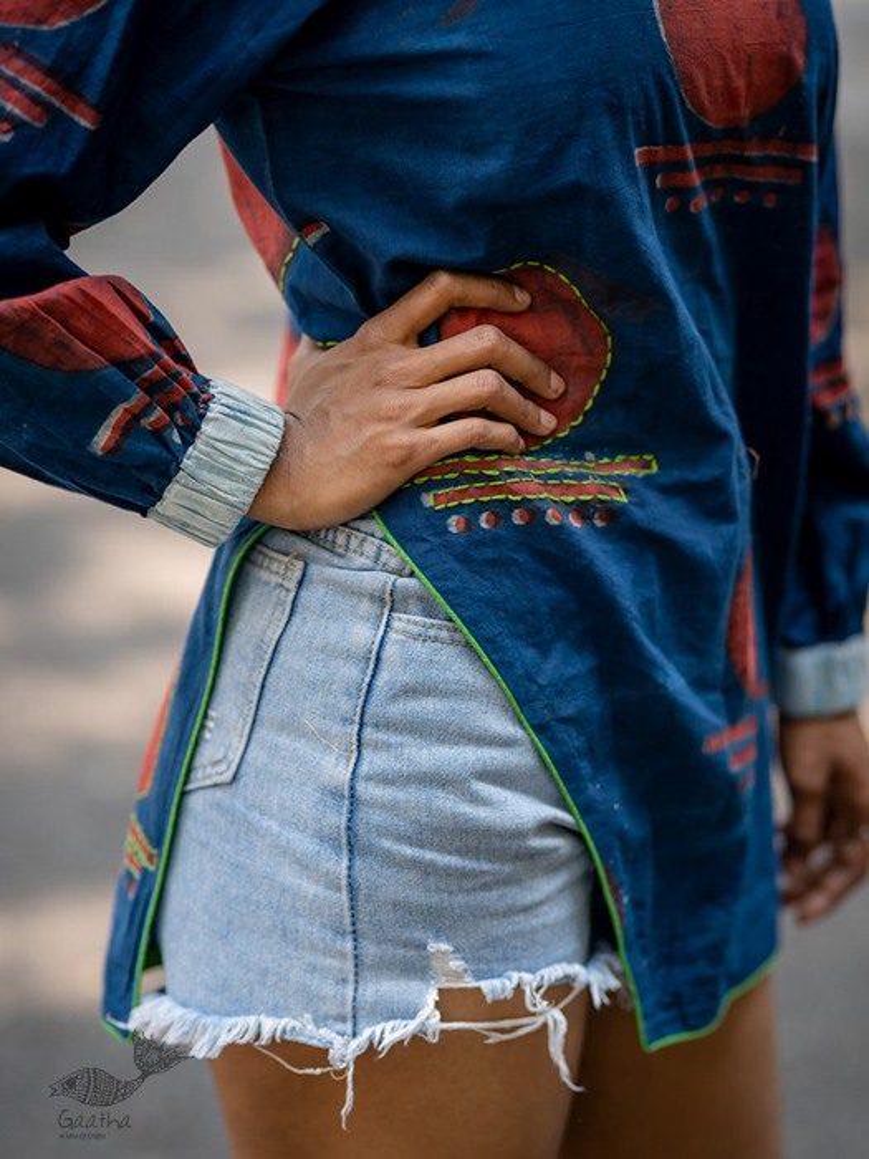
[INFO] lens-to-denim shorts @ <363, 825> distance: 1071 mm
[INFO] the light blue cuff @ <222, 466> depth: 1086 mm
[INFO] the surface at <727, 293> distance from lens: 1171 mm
